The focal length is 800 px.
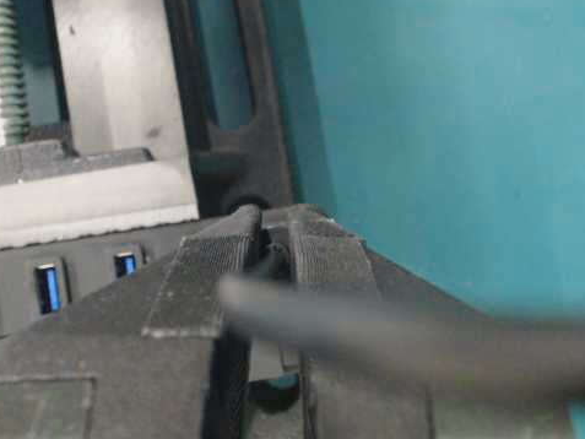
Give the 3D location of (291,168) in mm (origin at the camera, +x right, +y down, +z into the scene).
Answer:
(0, -17, 268)

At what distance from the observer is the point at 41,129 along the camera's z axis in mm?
251

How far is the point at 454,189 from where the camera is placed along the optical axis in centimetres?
28.0

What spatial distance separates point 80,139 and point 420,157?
0.116 meters

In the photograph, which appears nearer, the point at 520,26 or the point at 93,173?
the point at 93,173

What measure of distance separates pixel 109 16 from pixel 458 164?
5.04 inches

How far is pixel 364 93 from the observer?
0.281 metres

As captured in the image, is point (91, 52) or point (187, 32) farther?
point (187, 32)

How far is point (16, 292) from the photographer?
211 mm

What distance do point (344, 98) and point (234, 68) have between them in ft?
0.131

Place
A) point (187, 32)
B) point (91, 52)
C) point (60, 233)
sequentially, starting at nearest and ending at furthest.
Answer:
point (60, 233) → point (91, 52) → point (187, 32)

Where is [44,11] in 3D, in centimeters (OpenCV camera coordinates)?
(-8.6, -7.2, 27.5)

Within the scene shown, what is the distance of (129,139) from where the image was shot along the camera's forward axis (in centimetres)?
24.4

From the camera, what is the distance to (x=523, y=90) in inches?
11.23

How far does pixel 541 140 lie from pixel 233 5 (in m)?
0.120

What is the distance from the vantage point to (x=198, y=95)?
266 mm

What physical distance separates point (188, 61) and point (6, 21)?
5.8 cm

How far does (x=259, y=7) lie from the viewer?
27.1 cm

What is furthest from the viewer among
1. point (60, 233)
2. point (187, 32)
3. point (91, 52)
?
point (187, 32)

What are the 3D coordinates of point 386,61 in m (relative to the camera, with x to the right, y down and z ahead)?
(0.034, -0.056, 0.283)

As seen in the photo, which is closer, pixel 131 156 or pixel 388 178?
pixel 131 156

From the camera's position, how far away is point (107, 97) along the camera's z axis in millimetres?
245
